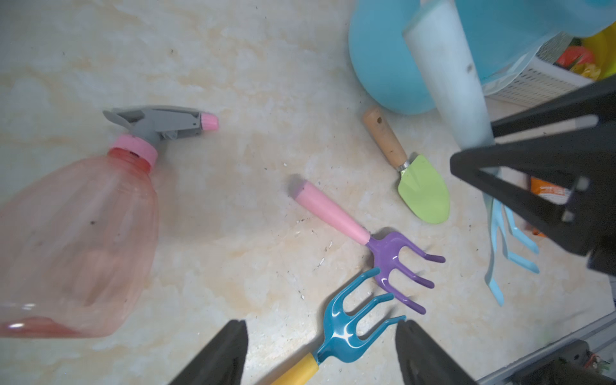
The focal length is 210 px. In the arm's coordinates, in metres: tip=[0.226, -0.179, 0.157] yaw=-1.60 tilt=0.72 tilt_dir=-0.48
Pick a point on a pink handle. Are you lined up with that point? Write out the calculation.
Pink handle: at (309, 197)
Spot straight below the gripper: (267, 276)
Error right in the image ≈ 0.038 m
Error up in the image ≈ 0.078 m
Image right, in the arm's axes = (cos(yaw), sin(yaw)) = (cos(-1.60), sin(-1.60)) = (-0.029, -1.000)
Image up, in the arm's axes = (-sin(yaw), cos(yaw)) = (1.000, -0.029)
Move = error right × image right + error up × image up = 0.038 × (-0.029, -1.000) + 0.078 × (1.000, -0.029) = (0.077, -0.040) m
New position = tip + move = (0.226, -0.179) + (0.077, -0.040) = (0.303, -0.219) m
Distance to move = √(0.077² + (-0.040)²) = 0.087 m
Lined up (within 0.02 m)? 0.087 ≥ 0.02, so no
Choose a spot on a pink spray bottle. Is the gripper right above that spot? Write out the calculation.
Pink spray bottle: at (80, 222)
Spot straight below the gripper: (267, 276)
Error right in the image ≈ -0.125 m
Error up in the image ≈ 0.045 m
Image right, in the arm's axes = (cos(yaw), sin(yaw)) = (cos(-1.60), sin(-1.60)) = (-0.029, -1.000)
Image up, in the arm's axes = (-sin(yaw), cos(yaw)) = (1.000, -0.029)
Move = error right × image right + error up × image up = -0.125 × (-0.029, -1.000) + 0.045 × (1.000, -0.029) = (0.049, 0.124) m
New position = tip + move = (0.226, -0.179) + (0.049, 0.124) = (0.275, -0.055) m
Distance to move = √(0.049² + 0.124²) = 0.133 m
Lined up (within 0.02 m)? 0.133 ≥ 0.02, so no
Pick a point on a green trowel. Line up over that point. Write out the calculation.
Green trowel: at (422, 187)
Spot straight below the gripper: (267, 276)
Error right in the image ≈ 0.211 m
Error up in the image ≈ 0.104 m
Image right, in the arm's axes = (cos(yaw), sin(yaw)) = (cos(-1.60), sin(-1.60)) = (-0.029, -1.000)
Image up, in the arm's axes = (-sin(yaw), cos(yaw)) = (1.000, -0.029)
Move = error right × image right + error up × image up = 0.211 × (-0.029, -1.000) + 0.104 × (1.000, -0.029) = (0.098, -0.214) m
New position = tip + move = (0.226, -0.179) + (0.098, -0.214) = (0.324, -0.393) m
Distance to move = √(0.098² + (-0.214)²) = 0.235 m
Lined up before moving (within 0.02 m)? 0.235 ≥ 0.02, so no
